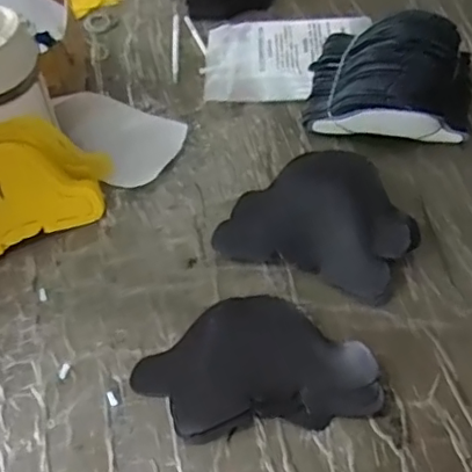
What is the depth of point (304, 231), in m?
0.52
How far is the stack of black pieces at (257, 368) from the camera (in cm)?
46.0
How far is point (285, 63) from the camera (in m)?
0.64
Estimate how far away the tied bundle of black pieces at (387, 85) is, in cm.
56.5
